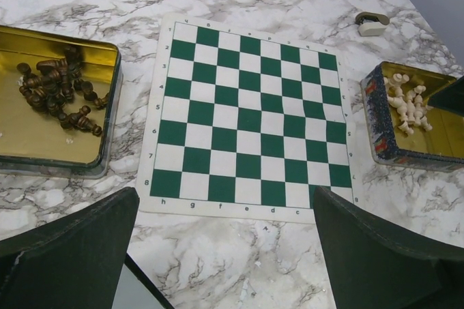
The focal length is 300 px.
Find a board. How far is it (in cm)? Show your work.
Pixel: (247, 144)
Opposite edges: (148, 110), (351, 142)
Size in pixels = √((351 - 148)² + (142 - 110)²) = 206 px
Actual size ≈ 32.3 cm
Depth = focal length · actual size / size in pixels = 300 · 32.3 / 206 = 47.0 cm
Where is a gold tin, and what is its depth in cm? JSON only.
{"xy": [7, 139], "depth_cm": 35.4}
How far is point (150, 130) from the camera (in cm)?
40.7
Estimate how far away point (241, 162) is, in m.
0.425
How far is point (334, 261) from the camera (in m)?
0.118
